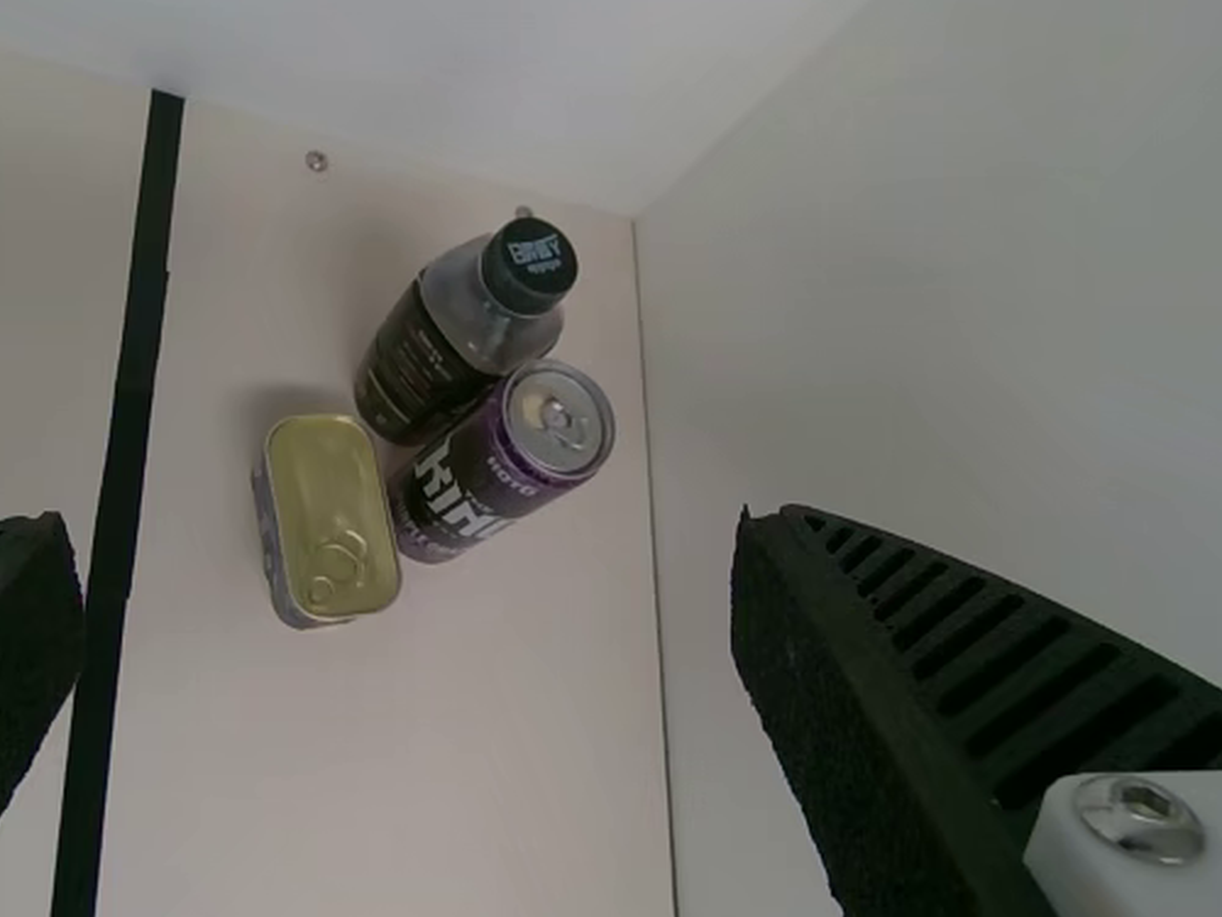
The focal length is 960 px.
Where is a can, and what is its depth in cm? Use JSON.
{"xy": [541, 434], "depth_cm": 40.3}
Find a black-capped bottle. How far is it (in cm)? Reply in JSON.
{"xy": [477, 316], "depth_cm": 42.9}
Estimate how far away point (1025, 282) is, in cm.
38.2
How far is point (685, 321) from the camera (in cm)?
59.8
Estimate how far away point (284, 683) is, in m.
0.474
